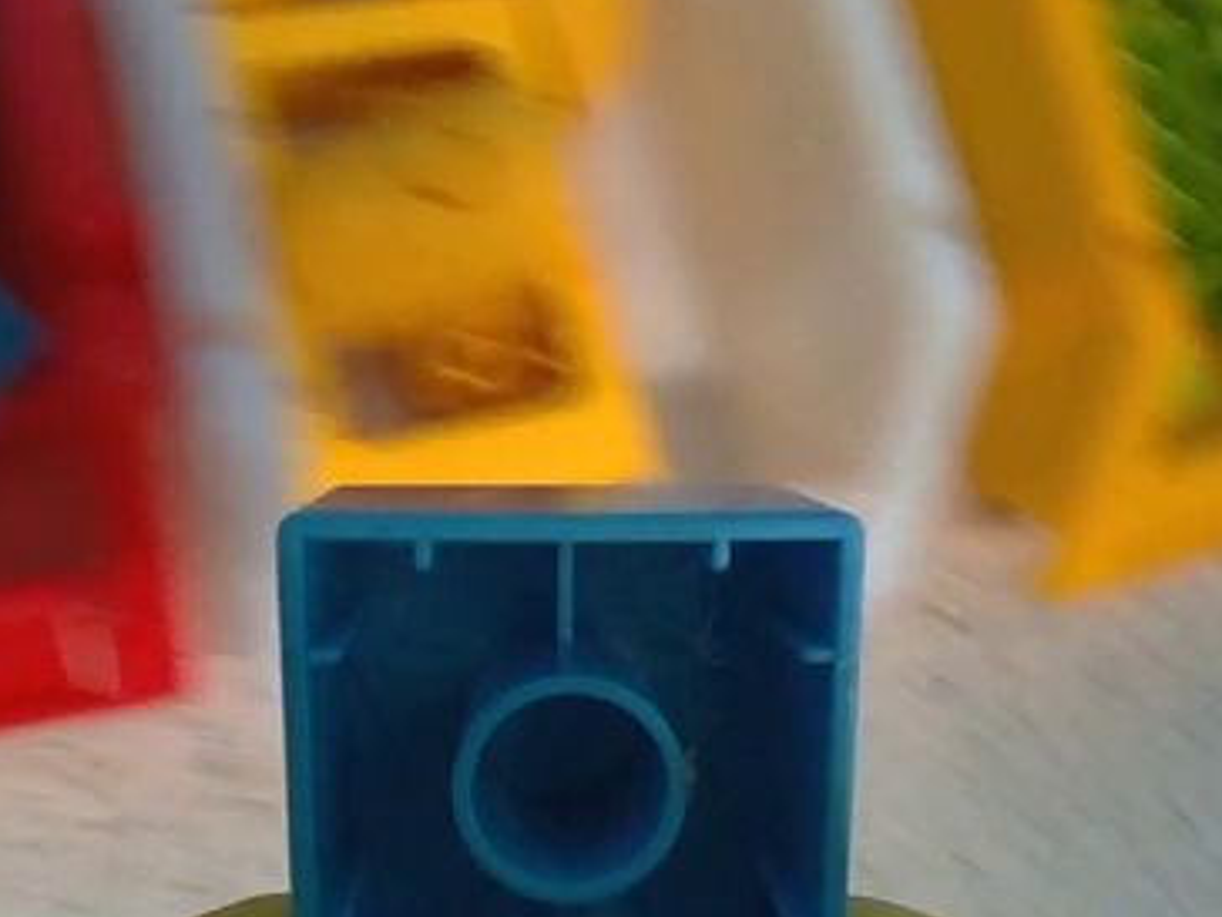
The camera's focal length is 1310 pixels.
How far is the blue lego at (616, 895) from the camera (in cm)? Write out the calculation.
True size ≈ 3.2 cm
Edge pixels: (297, 895), (844, 895)
Size in pixels = 844 − 297 = 547 px
Depth = focal length × true size ÷ size in pixels = 1310 × 3.2 ÷ 547 = 7.7 cm
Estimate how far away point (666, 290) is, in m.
0.278
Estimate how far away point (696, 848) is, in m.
0.084
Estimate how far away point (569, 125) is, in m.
0.250
